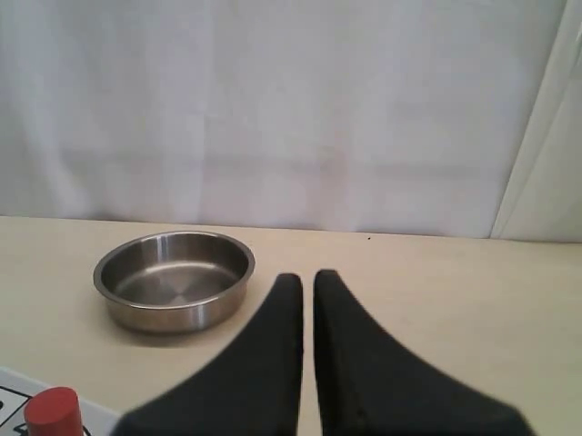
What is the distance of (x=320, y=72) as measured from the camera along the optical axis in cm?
64.2

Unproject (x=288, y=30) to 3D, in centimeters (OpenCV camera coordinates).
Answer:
(-0.2, -23.6, 62.2)

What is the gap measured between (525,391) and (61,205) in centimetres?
69.7

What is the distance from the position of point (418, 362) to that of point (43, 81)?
738 mm

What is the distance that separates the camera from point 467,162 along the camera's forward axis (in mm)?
682

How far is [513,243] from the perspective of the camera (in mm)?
718

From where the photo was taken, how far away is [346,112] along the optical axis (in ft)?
2.17

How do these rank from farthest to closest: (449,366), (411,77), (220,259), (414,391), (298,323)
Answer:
(411,77) → (220,259) → (449,366) → (298,323) → (414,391)

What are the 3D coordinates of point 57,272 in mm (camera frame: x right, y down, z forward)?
(-299, 92, 582)

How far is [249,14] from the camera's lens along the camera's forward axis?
0.62 m

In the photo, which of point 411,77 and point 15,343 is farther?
point 411,77

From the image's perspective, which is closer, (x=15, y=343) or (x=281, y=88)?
(x=15, y=343)

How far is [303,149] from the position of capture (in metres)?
0.69

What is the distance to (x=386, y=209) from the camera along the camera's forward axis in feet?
2.36

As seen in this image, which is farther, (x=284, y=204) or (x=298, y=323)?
(x=284, y=204)

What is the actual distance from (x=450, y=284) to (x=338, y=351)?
558mm

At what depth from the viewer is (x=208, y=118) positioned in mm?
676

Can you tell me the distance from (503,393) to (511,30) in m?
0.46

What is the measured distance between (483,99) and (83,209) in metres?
0.65

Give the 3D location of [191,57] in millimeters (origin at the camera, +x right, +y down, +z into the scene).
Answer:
(-141, -205, 643)

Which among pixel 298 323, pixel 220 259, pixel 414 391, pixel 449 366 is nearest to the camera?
pixel 414 391

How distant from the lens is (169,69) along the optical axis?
0.65 meters

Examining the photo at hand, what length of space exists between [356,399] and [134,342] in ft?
1.48
